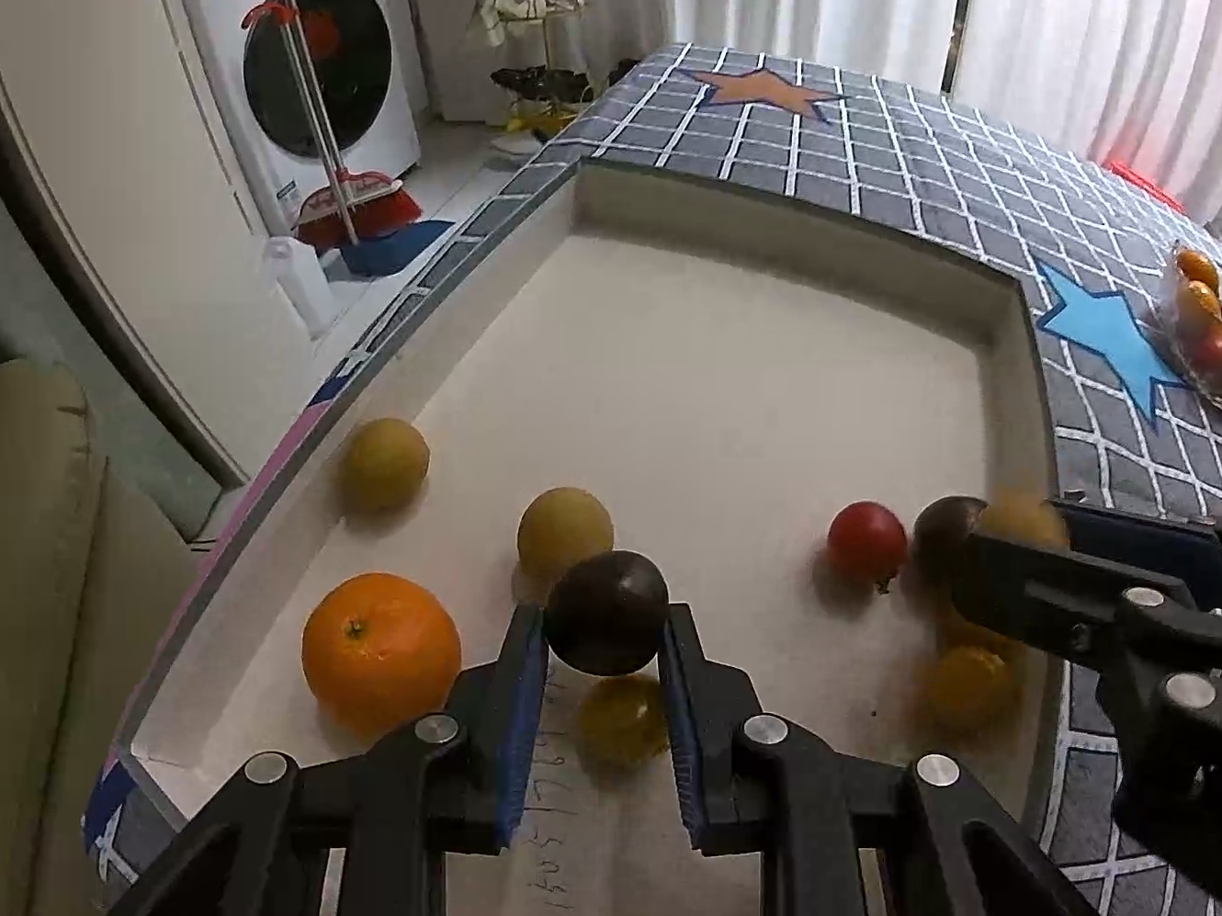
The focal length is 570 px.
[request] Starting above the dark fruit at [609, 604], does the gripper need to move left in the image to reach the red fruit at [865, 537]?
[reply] no
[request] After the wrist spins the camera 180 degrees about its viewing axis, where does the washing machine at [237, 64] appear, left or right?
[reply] right
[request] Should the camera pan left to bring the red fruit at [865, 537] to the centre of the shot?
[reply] no
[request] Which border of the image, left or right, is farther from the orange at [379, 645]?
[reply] right
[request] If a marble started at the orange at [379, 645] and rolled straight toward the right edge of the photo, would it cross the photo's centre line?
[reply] yes
